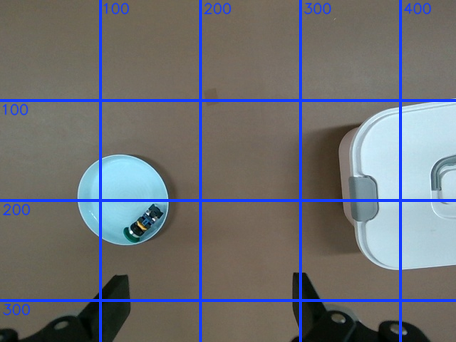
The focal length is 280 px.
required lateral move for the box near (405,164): right
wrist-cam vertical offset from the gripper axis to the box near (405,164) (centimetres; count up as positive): 5.7
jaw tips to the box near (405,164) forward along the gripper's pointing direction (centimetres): 21.9
